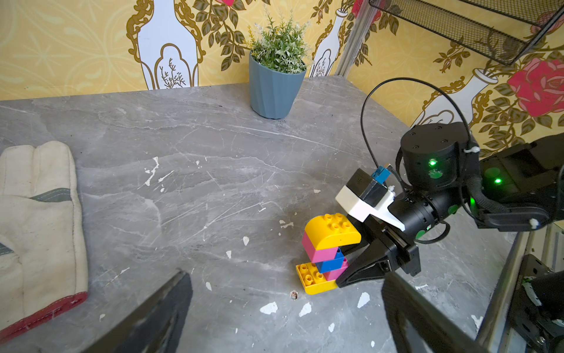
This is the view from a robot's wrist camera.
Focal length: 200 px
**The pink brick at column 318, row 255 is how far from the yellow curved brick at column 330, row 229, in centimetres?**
3.0 centimetres

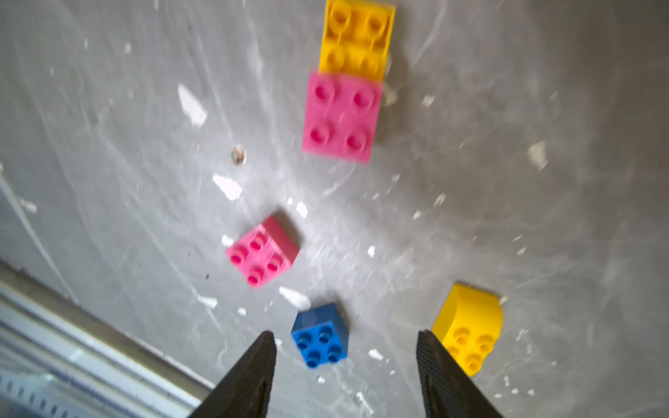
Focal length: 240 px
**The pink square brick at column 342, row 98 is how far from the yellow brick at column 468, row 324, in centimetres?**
15.0 centimetres

